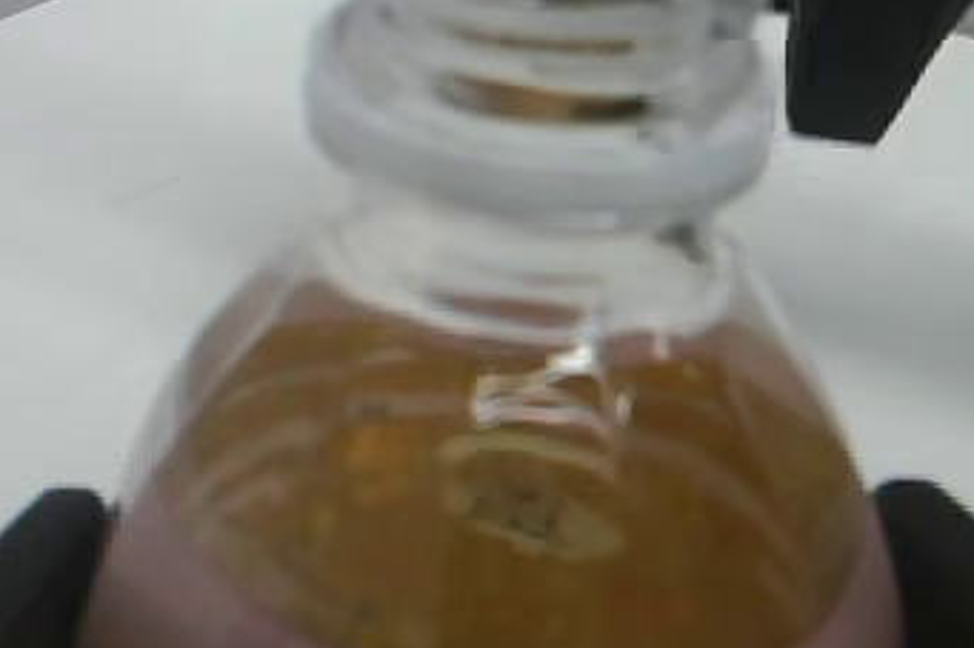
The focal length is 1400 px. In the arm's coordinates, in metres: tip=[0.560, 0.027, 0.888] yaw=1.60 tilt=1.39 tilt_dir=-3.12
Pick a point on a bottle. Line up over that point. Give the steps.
Bottle: at (495, 606)
Spot straight below the gripper: below the image
Error right in the image ≈ -0.001 m
Error up in the image ≈ -0.021 m, ignoring height (the point only appears above the landing spot because of the viewpoint)
Image right, in the arm's axes = (cos(yaw), sin(yaw)) = (cos(1.60), sin(1.60)) = (-0.029, 1.000)
Image up, in the arm's axes = (-sin(yaw), cos(yaw)) = (-1.000, -0.029)
Move = error right · image right + error up · image up = -0.001 · (-0.029, 1.000) + (-0.021) · (-1.000, -0.029) = (0.021, 0.000) m
Target = tip + move = (0.560, 0.027) + (0.021, 0.000) = (0.581, 0.027) m
Distance to move = √(0.021² + 0.000²) = 0.021 m
Lined up before moving (within 0.02 m)? 0.021 ≥ 0.02, so no
